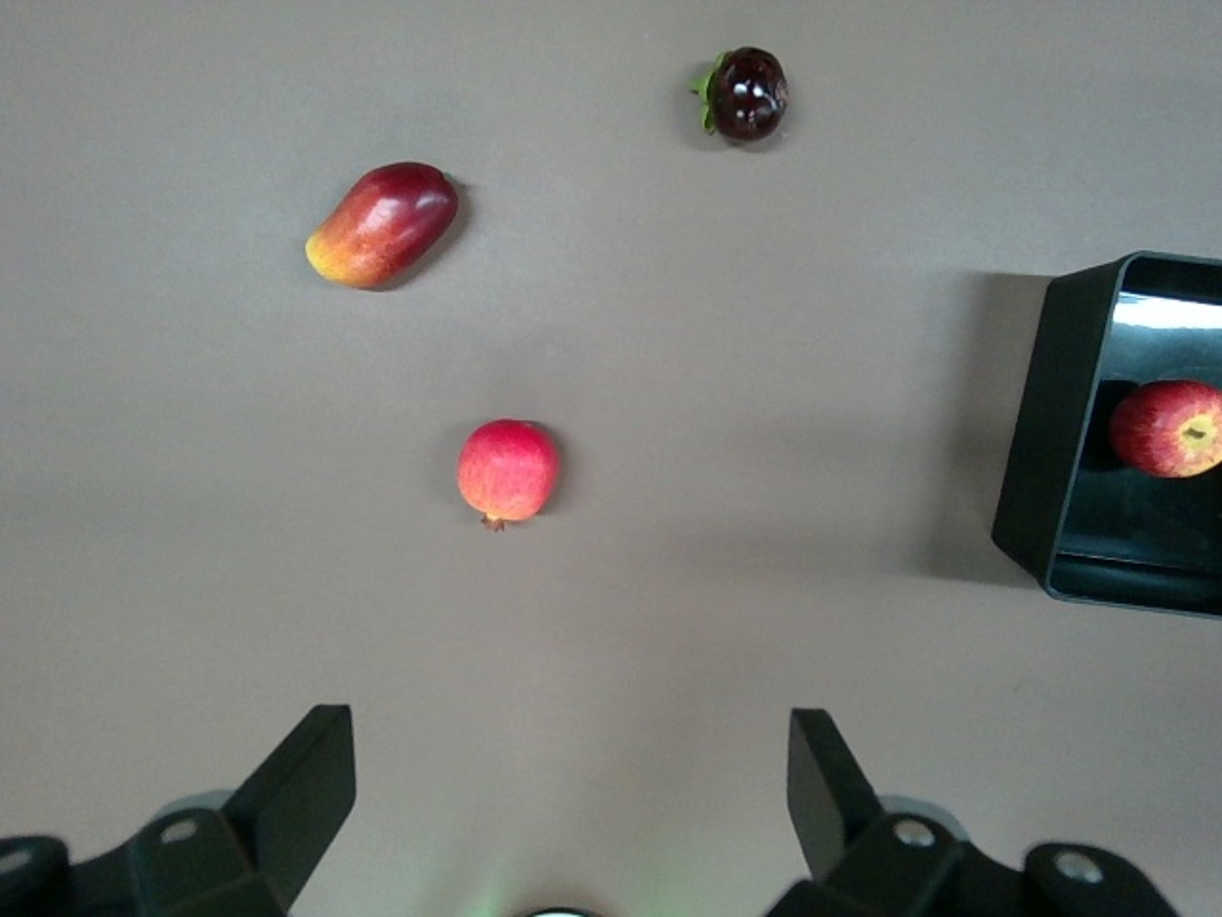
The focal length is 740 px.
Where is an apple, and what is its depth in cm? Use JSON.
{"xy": [1165, 430], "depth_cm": 53.4}
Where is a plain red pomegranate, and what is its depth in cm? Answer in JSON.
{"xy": [506, 459], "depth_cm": 55.4}
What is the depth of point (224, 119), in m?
0.572
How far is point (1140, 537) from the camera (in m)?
0.617
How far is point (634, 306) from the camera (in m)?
0.591
